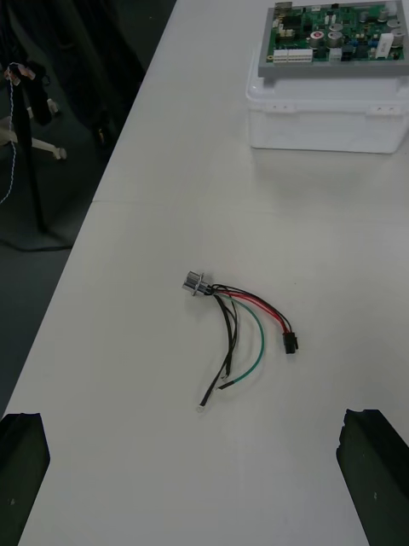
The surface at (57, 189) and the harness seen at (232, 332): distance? Estimated: 143.1 cm.
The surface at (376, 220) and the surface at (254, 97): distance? Estimated: 25.9 cm.
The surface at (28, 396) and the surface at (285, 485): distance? Estimated: 33.5 cm.
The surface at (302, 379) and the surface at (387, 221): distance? Estimated: 27.2 cm.
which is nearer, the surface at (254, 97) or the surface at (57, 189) The surface at (254, 97), it seems.
